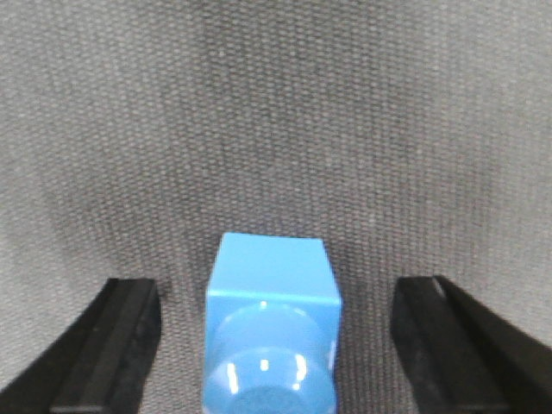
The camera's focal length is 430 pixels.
Find the depth of the blue one-stud block at (270, 328). Report lengths in metres. Format: JSON
Answer:
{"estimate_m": 0.09}
Guess how far pixel (266, 137) is from the lens. Report lengths in metres. Format: JSON
Answer:
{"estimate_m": 0.12}
Checking: how far is pixel (21, 382) from my camera right now in metres? Format: JSON
Answer:
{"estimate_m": 0.07}
For this photo, is pixel (87, 397) or pixel (173, 107) closer to the camera? Format: JSON
Answer:
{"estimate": "pixel (87, 397)"}
farther from camera: pixel (379, 333) or pixel (124, 297)? Format: JSON
Answer:
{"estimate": "pixel (379, 333)"}
What distance is pixel (211, 265) from the camera at in metres? Format: JSON
Answer:
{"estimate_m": 0.14}
